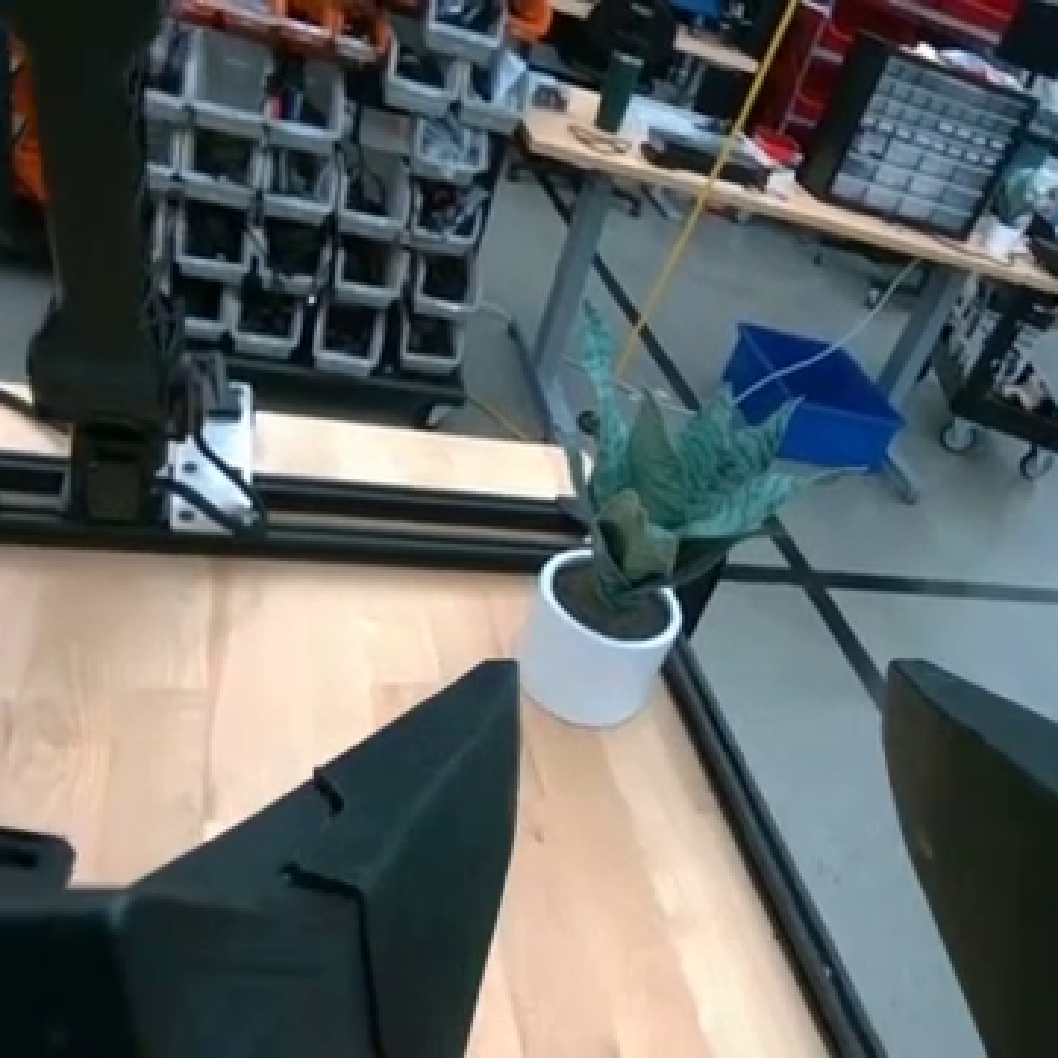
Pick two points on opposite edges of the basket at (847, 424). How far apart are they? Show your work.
True span ~ 59.2 cm
Edges: (725, 379), (905, 424)
Span in the image = sqrt((905 - 725)**2 + (424 - 379)**2) = 186 px
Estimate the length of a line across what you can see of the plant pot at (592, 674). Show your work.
True span ~ 8.9 cm
Edges: (530, 614), (659, 672)
Span in the image = sqrt((659 - 530)**2 + (672 - 614)**2) = 141 px
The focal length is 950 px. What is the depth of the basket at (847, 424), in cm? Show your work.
Distance = focal length * true span / span in the image = 950 * 59.2 / 186 = 302.4 cm
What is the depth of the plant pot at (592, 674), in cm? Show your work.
Distance = focal length * true span / span in the image = 950 * 8.9 / 141 = 60.0 cm
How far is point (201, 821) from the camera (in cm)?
47.8
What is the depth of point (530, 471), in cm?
81.5
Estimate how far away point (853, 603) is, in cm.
240.8
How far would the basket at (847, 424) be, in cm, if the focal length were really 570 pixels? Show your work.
Distance = focal length * true span / span in the image = 570 * 59.2 / 186 = 181.4 cm
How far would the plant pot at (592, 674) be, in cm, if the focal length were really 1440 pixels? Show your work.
Distance = focal length * true span / span in the image = 1440 * 8.9 / 141 = 90.9 cm
